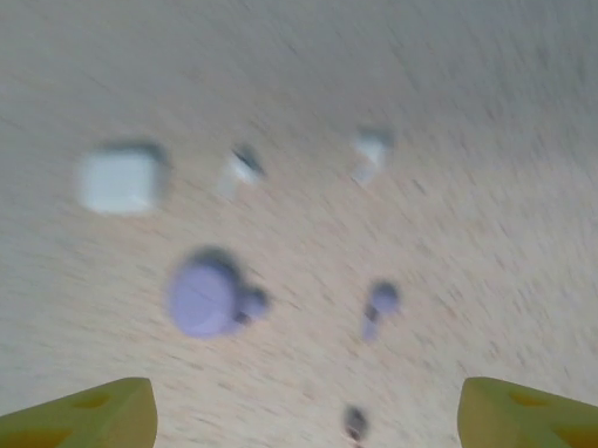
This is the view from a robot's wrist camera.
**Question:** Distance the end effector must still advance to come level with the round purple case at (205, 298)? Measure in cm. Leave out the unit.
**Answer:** 16.4

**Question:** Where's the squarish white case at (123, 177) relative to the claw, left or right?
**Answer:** left

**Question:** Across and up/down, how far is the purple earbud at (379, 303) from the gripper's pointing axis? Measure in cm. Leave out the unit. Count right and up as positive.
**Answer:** 4.5, -8.7

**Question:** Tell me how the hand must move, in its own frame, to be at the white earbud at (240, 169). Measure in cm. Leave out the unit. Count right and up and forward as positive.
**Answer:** -4.0, -2.2, 21.1

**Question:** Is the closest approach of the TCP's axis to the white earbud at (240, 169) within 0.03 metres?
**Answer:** No

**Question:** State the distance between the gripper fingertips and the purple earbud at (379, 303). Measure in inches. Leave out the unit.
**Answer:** 7.3

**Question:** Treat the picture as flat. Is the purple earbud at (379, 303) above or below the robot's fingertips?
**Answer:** Above

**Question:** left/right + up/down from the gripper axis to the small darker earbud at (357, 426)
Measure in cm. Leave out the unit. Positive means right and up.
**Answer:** 3.2, -14.8

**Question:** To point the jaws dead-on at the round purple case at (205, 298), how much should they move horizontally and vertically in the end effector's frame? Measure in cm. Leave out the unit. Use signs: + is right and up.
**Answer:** -5.9, -8.8

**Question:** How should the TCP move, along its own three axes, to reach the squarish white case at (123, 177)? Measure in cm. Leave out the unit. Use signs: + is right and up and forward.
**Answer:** -11.9, -3.1, 22.0

